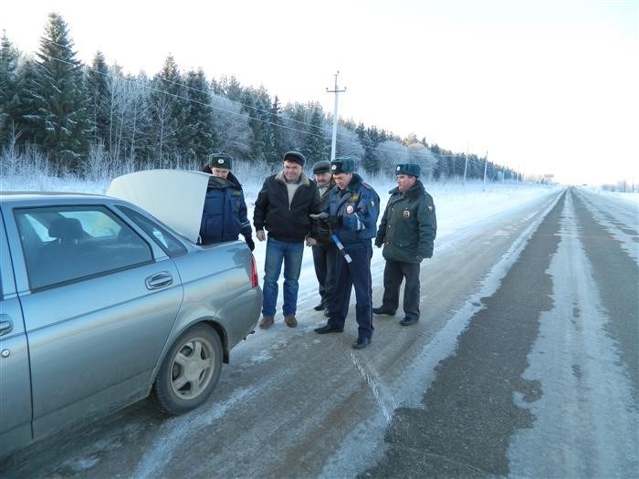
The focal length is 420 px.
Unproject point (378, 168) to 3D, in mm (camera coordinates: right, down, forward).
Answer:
(9918, -11994, 70062)

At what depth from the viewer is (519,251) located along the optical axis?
10.5 meters

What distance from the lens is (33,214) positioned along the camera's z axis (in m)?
2.26

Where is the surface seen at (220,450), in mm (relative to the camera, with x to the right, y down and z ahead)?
(-615, 1309, 2582)

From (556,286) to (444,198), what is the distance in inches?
1104

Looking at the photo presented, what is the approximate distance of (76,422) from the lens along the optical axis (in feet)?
7.36

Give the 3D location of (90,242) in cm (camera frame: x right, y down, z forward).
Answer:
(-138, 2, 252)

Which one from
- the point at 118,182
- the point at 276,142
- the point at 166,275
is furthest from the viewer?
the point at 276,142

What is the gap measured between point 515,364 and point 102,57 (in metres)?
39.4

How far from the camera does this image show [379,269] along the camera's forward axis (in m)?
7.97

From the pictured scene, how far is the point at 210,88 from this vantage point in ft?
164

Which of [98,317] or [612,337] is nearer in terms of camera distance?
[98,317]

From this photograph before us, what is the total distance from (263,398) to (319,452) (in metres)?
0.78

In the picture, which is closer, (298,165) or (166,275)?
(166,275)

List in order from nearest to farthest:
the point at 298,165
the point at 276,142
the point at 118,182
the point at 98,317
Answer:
1. the point at 98,317
2. the point at 118,182
3. the point at 298,165
4. the point at 276,142

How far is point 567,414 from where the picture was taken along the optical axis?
311 cm

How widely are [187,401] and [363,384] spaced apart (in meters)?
1.42

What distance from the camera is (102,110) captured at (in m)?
33.4

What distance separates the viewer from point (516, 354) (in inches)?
167

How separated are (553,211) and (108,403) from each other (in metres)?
29.4

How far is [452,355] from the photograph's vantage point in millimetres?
4180

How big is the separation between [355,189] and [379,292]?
7.97 ft

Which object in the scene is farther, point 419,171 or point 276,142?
point 276,142
